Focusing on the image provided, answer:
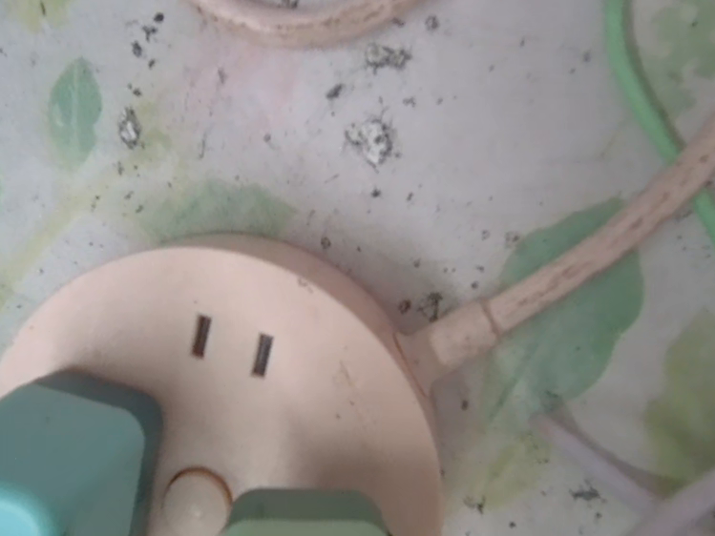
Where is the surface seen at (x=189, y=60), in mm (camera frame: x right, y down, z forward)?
(-39, -43, 147)

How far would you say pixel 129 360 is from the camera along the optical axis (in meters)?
0.125

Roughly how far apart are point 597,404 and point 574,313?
2.1 cm

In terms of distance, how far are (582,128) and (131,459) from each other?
0.364 feet

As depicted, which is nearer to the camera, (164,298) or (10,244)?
(164,298)

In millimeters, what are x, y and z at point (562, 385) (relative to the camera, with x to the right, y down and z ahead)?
(46, 26, 149)

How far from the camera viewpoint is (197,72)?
0.147 metres

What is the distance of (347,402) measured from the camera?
124mm

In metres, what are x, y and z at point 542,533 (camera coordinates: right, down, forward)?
(0.044, 0.060, 0.153)

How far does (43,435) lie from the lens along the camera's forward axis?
0.096m

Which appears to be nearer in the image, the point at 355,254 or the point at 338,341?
the point at 338,341

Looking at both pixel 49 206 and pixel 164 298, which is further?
pixel 49 206

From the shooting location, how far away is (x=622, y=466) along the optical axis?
0.150m

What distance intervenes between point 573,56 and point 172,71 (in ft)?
0.285

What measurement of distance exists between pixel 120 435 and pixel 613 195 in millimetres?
111

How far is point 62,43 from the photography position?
5.83 inches

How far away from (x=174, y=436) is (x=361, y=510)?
4.7cm

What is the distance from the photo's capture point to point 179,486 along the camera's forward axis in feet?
0.414

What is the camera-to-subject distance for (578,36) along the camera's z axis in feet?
0.467

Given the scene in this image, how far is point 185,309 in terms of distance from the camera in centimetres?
12.3

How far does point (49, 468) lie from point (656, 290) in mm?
126
